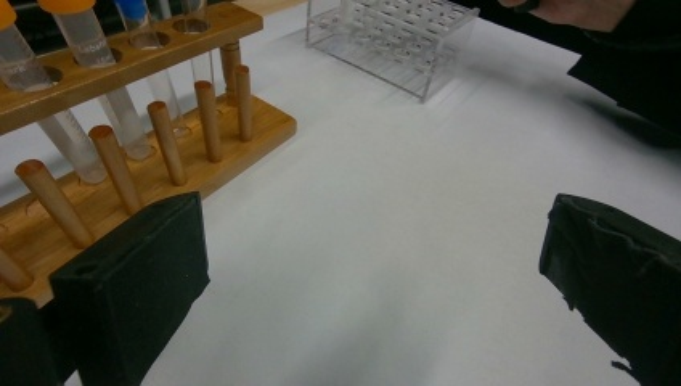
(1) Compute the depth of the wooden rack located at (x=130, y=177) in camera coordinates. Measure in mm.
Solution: Approx. 185 millimetres.
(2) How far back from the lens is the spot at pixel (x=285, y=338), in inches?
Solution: Approx. 7.1 inches.
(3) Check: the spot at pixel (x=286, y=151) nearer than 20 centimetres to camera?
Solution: No.
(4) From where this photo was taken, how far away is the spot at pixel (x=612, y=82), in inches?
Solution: Approx. 13.7 inches.
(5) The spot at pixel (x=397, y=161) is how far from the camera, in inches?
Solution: Approx. 11.2 inches.
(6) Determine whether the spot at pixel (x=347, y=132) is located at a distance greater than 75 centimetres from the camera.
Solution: No.
